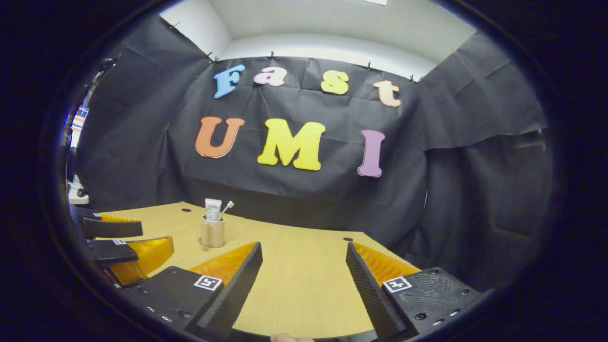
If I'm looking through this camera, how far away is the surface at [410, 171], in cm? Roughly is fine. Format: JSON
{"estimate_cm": 86}
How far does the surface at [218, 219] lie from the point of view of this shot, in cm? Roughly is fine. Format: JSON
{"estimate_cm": 45}
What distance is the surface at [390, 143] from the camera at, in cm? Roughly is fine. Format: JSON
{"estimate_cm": 90}
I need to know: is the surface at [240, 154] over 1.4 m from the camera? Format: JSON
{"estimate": false}
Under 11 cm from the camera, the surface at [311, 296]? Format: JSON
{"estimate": false}
